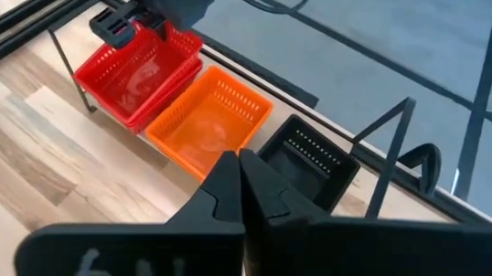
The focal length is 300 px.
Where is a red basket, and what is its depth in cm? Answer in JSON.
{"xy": [130, 75], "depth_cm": 49.5}
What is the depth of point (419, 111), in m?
1.724
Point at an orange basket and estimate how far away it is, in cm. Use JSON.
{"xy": [209, 123], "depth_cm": 46.9}
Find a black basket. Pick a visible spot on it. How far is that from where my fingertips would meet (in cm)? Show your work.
Where the fingertips would meet: pixel (232, 162), depth ≈ 10.9 cm
Black basket: pixel (303, 155), depth ≈ 44.4 cm
Forward = object depth − fingertip depth = 44.4 − 10.9 = 33.5 cm
Right of the fingertips ≈ 13.9 cm
Down from the fingertips ≈ 4.7 cm
Total distance = √(forward² + right² + down²) = √(33.5² + 13.9² + 4.7²) = 36.6 cm
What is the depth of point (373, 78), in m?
1.825
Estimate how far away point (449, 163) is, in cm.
156.1
